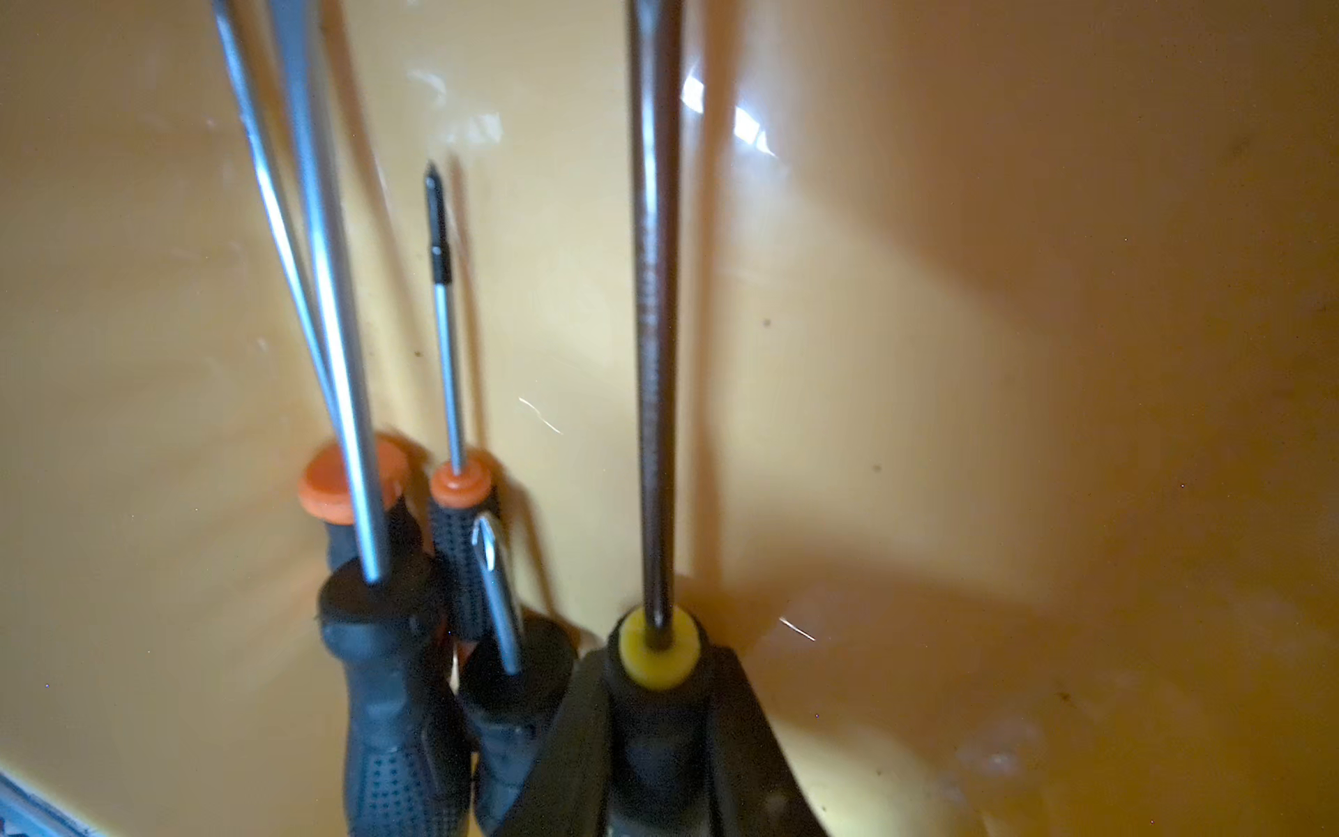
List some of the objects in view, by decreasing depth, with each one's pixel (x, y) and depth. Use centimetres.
1. black handled screwdriver: [513, 685], 10.3 cm
2. black handled screwdriver: [464, 487], 9.1 cm
3. black handled screwdriver: [381, 614], 8.6 cm

